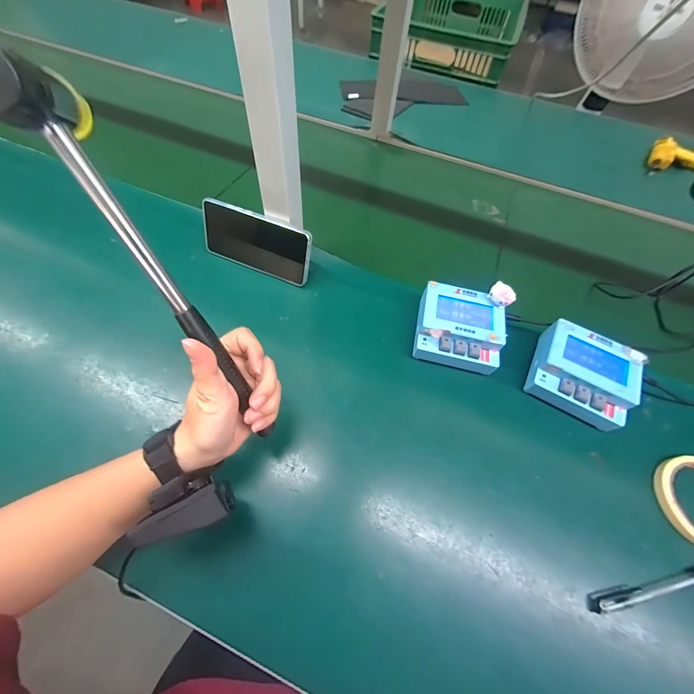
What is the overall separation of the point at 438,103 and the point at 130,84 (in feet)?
3.40

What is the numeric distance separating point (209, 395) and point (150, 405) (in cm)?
16.8

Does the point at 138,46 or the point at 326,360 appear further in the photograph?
the point at 138,46

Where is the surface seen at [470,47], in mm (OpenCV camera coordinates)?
(380, -924, 934)

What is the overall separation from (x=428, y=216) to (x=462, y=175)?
0.396 ft

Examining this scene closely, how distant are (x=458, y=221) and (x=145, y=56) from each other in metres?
1.63

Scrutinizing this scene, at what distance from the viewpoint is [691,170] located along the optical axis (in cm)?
70.6

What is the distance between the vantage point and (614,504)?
0.32m

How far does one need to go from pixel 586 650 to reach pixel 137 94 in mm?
1676

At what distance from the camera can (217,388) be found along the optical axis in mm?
230

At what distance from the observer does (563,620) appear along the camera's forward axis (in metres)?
0.27

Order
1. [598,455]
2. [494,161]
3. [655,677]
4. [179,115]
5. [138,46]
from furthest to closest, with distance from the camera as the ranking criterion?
[138,46]
[179,115]
[494,161]
[598,455]
[655,677]

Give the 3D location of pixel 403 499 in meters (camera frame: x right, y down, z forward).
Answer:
(0.060, 0.161, 0.321)

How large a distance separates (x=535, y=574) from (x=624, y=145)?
3.396 ft

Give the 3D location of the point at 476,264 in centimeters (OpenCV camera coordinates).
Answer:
(23.0, -14.7, 54.1)

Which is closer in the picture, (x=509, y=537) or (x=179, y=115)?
(x=509, y=537)

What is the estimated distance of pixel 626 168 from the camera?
699 millimetres

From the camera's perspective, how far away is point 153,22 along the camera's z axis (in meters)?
1.23

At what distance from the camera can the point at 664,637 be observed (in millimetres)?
269

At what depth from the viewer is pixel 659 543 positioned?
0.997ft

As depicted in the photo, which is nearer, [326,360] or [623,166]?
[326,360]

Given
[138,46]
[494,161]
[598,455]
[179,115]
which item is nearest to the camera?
[598,455]

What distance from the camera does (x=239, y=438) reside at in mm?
278
